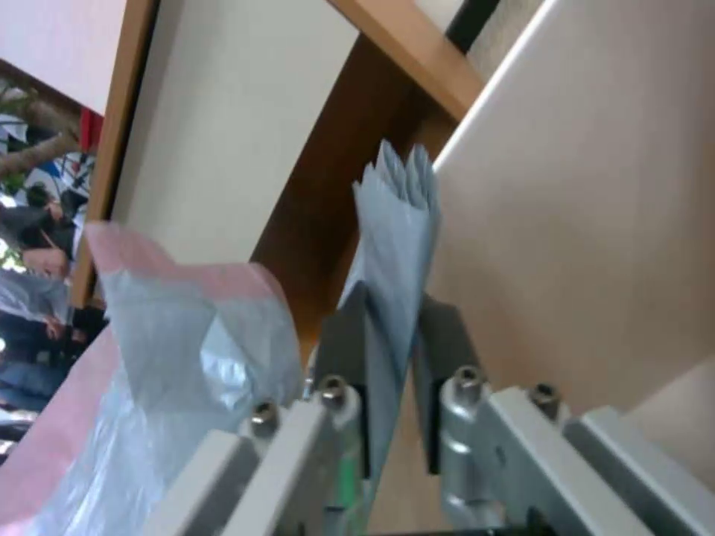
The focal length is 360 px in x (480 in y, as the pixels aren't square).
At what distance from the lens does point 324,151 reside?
73.0cm

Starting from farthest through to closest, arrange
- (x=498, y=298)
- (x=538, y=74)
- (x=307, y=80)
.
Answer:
(x=307, y=80), (x=498, y=298), (x=538, y=74)

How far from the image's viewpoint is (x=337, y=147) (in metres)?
0.73

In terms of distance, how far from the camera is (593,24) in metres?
0.16

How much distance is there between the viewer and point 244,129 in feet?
1.18

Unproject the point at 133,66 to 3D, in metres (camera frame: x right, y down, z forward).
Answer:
(-0.184, -0.125, 0.294)

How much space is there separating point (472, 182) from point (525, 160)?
30 mm

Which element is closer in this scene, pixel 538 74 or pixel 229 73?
pixel 538 74

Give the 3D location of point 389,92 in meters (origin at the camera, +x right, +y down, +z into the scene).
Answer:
(0.057, -0.250, 0.683)

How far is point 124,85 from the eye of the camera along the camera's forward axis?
300mm

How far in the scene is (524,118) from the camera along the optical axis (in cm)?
19.3

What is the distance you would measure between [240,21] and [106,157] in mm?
156

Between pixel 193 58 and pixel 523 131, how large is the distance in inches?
10.89

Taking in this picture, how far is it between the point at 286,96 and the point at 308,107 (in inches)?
0.91

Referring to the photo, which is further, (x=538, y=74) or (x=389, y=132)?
(x=389, y=132)

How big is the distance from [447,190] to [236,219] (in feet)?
0.92

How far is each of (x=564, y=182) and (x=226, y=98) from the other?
0.949ft

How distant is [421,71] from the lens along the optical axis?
35.6 cm

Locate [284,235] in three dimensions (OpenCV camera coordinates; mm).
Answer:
(-150, -52, 729)

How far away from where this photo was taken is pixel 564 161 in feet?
0.67

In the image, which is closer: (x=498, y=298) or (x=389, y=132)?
(x=498, y=298)

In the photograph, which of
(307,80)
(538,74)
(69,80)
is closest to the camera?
(538,74)

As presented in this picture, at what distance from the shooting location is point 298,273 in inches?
27.57
